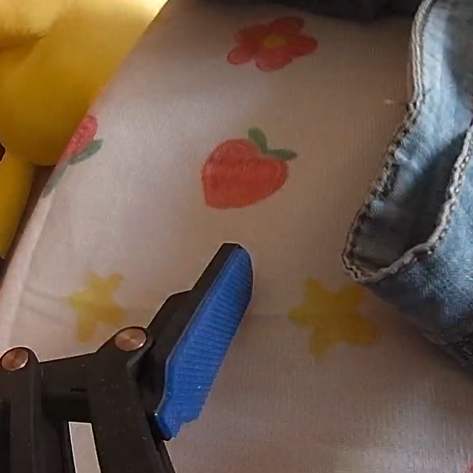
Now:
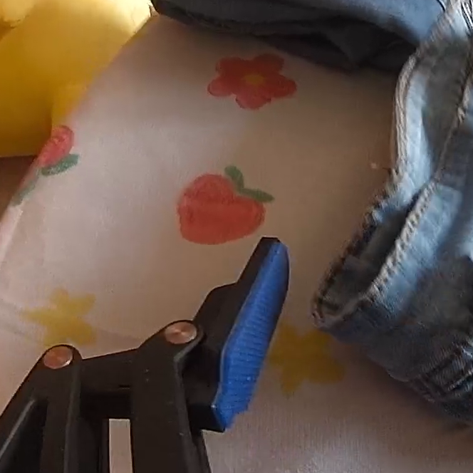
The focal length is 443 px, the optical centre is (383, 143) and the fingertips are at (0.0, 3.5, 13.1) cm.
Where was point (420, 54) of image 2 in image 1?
out of view
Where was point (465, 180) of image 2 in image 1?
out of view
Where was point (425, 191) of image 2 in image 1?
[467, 137]
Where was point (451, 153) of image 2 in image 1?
out of view
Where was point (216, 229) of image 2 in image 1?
[241, 193]
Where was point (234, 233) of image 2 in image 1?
[259, 194]
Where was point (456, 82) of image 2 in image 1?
out of view
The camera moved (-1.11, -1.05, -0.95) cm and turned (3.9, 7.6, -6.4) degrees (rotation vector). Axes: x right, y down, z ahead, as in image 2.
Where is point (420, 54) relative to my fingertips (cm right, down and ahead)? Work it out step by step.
In image 1: out of view, so can't triangulate
Depth by eye ≈ 17.8 cm
Right of the camera = (x - centre x) · depth / focal length = (420 - 383) · 17.8 / 443 = 1.5 cm
Down from the camera = (y - centre y) · depth / focal length = (54 - 143) · 17.8 / 443 = -3.6 cm
Offset = (right, down, depth) - fingertips = (1.5, -3.6, 17.8) - (0.0, 3.5, 13.1) = (1.5, -7.1, 4.7) cm
Would the fingertips close on that exact spot? no
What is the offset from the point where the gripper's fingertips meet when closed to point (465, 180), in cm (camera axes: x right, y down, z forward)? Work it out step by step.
In image 1: out of view, so can't triangulate
Depth by eye ≈ 14.5 cm
Right of the camera = (x - centre x) · depth / focal length = (465 - 383) · 14.5 / 443 = 2.7 cm
Down from the camera = (y - centre y) · depth / focal length = (180 - 143) · 14.5 / 443 = 1.2 cm
Offset = (right, down, depth) - fingertips = (2.7, 1.2, 14.5) - (0.0, 3.5, 13.1) = (2.7, -2.3, 1.4) cm
Would the fingertips close on that exact spot? no
